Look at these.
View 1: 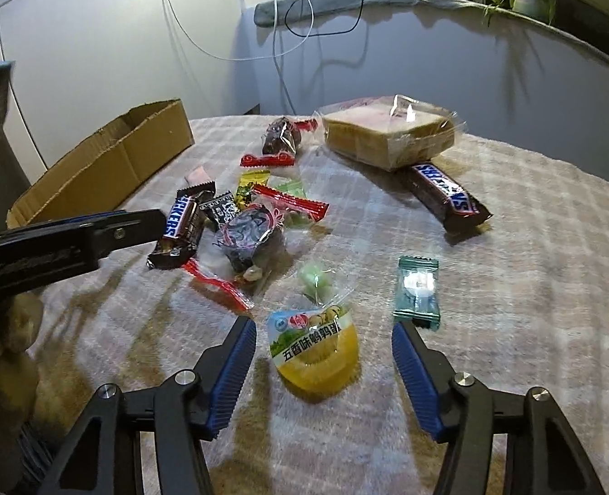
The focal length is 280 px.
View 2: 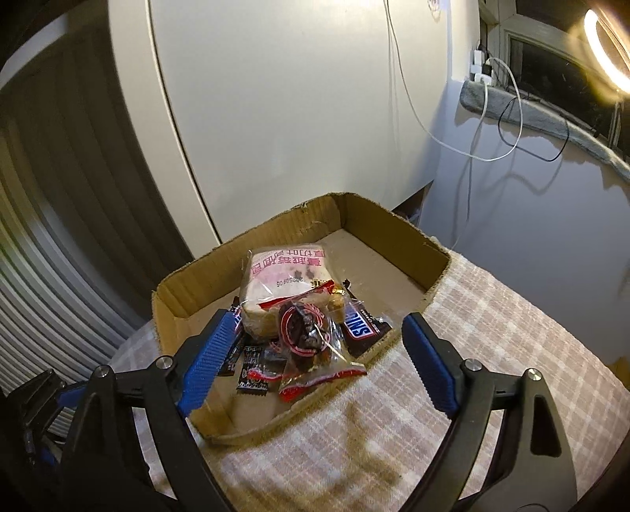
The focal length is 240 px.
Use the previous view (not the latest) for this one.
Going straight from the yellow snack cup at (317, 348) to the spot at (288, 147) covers 18.9 cm.
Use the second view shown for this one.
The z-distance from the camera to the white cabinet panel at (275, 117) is 25.5 cm.
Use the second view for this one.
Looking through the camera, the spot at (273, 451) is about 14.7 cm away.
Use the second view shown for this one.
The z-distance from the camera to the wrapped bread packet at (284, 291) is 18.9 cm.
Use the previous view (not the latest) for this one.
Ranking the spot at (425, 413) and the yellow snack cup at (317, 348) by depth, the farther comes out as the yellow snack cup at (317, 348).
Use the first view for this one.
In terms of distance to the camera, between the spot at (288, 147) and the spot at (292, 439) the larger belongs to the spot at (288, 147).
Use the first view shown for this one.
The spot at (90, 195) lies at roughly 21.8 cm from the camera.
